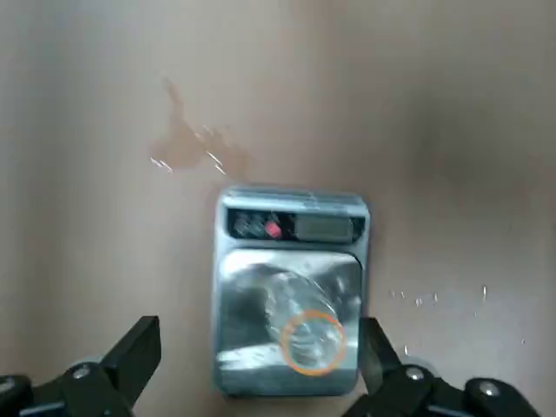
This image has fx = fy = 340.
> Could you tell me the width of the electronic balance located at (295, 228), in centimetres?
approximately 15.7 cm
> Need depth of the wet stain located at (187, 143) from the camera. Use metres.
approximately 0.351 m
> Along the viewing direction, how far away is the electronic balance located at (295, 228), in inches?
approximately 13.3 in
